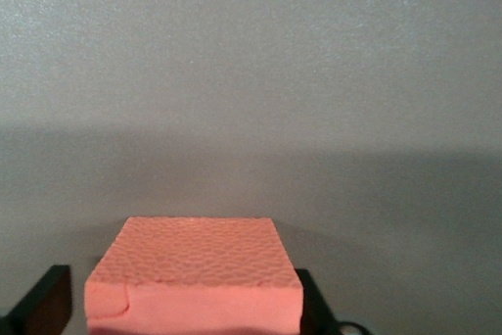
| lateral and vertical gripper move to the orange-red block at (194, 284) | 0.3 in right and 1.2 in up. |
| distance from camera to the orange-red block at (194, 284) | 4.0 in. |
